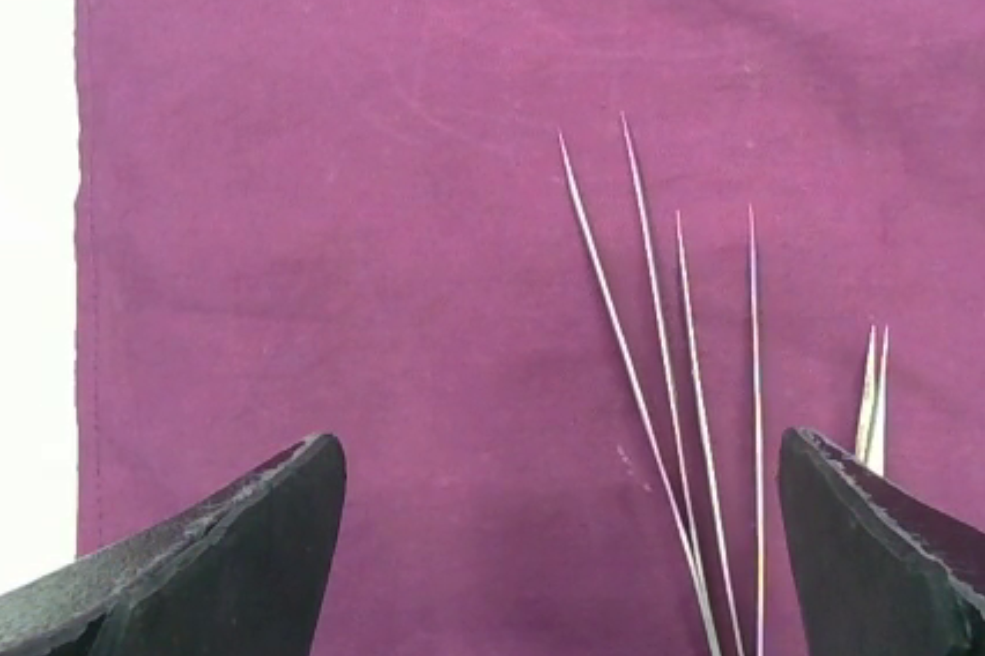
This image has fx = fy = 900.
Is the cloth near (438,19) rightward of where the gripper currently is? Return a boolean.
False
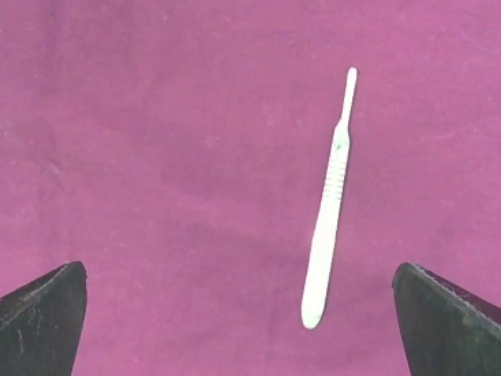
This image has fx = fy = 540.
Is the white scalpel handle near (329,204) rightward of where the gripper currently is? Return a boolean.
True
